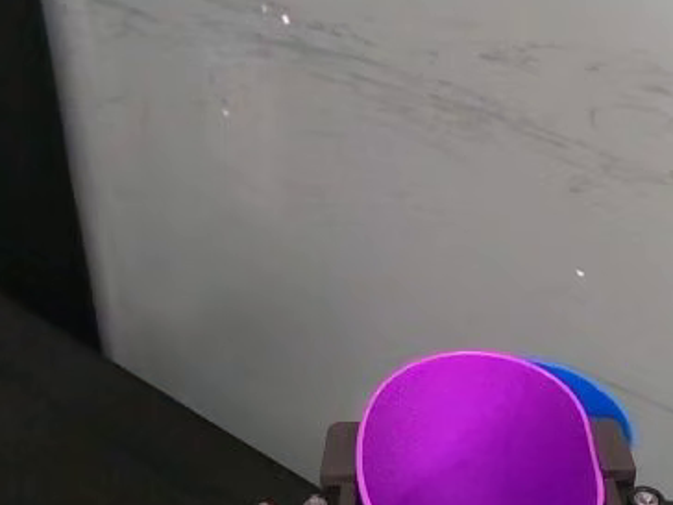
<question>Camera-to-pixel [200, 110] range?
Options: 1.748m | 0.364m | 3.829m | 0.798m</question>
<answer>0.798m</answer>
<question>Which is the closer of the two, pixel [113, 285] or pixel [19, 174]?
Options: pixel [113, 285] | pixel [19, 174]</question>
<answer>pixel [19, 174]</answer>
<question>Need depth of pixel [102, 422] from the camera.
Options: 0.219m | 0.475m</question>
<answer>0.475m</answer>
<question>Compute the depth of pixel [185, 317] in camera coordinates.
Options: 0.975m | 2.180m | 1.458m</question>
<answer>0.975m</answer>
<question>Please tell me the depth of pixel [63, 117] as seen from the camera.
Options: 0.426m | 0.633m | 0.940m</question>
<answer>0.940m</answer>
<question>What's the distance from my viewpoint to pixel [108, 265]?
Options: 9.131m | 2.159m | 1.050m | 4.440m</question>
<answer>1.050m</answer>
